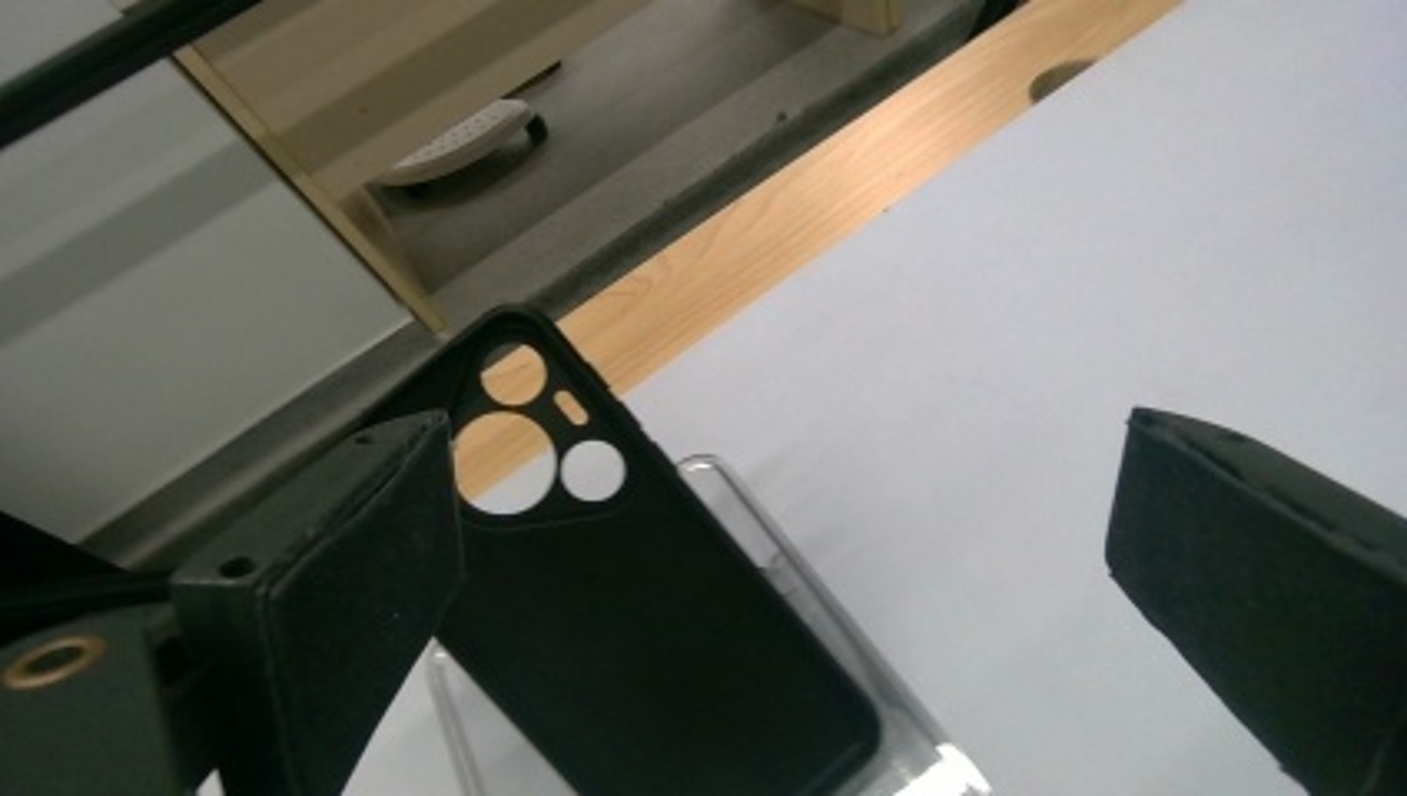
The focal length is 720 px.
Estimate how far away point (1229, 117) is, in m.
0.320
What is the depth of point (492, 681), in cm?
19.9
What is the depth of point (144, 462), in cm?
128.3
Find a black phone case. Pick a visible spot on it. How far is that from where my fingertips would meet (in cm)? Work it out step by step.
Where the fingertips would meet: at (766, 444), depth ≈ 11.4 cm
Black phone case: at (622, 631), depth ≈ 20.3 cm
Forward = object depth - fingertip depth = 20.3 - 11.4 = 8.9 cm
Right of the fingertips ≈ -3.3 cm
Down from the fingertips ≈ 5.9 cm
Total distance = sqrt(forward^2 + right^2 + down^2) = sqrt(8.9^2 + (-3.3)^2 + 5.9^2) = 11.2 cm
